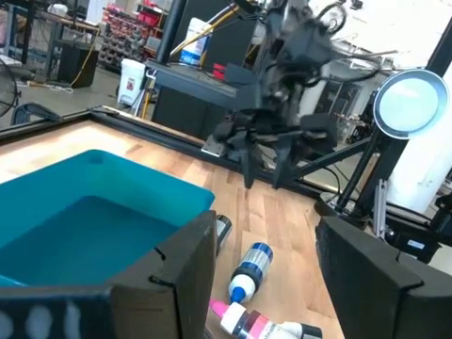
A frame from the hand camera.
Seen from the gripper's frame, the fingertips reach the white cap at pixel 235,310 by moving 1.7 cm left, 17.0 cm down and 13.5 cm forward.
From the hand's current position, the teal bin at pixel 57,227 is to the left.
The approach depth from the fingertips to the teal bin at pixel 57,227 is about 22.0 cm.
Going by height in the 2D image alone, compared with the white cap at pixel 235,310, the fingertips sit higher.
